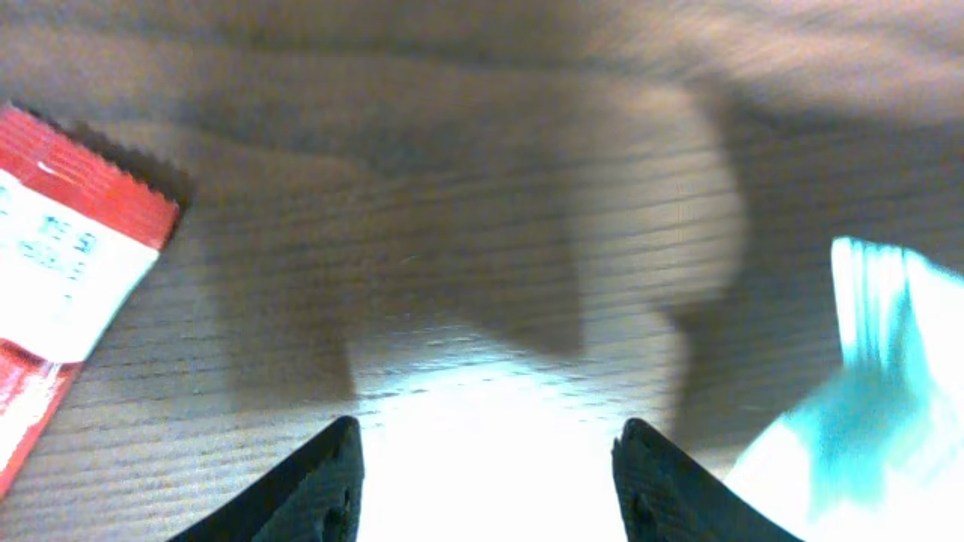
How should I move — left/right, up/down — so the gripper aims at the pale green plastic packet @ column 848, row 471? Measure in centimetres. 9.7 right and 3.2 down
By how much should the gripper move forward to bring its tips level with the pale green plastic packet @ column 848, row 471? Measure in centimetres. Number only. 2.1
